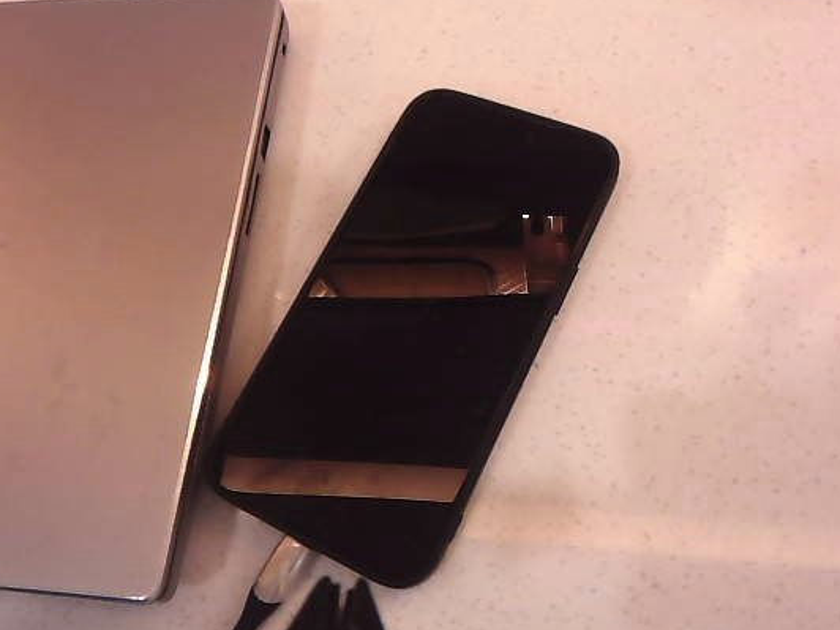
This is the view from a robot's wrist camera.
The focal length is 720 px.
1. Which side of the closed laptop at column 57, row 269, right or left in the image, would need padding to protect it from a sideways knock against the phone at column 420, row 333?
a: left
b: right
b
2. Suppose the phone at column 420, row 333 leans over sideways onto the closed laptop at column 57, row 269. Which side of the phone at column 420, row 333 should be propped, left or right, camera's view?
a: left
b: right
a
